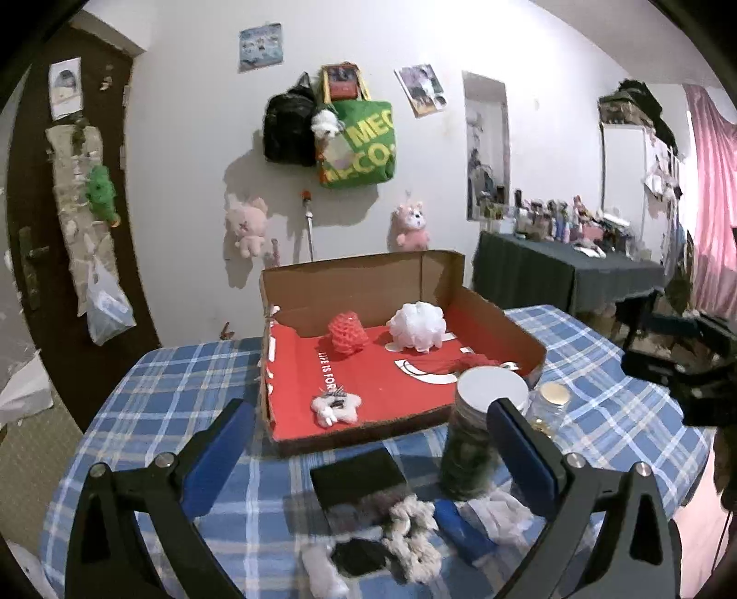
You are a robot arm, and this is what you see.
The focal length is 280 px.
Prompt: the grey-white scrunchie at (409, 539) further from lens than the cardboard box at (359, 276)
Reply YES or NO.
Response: NO

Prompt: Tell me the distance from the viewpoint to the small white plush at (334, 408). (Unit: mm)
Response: ~331 mm

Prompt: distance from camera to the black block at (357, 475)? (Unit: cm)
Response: ~19.5 cm

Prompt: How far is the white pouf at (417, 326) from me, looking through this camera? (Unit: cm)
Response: ~43.7 cm

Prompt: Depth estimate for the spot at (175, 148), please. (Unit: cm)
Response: ~90.9 cm

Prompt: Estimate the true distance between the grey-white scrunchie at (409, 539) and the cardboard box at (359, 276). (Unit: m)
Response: ~0.403 m

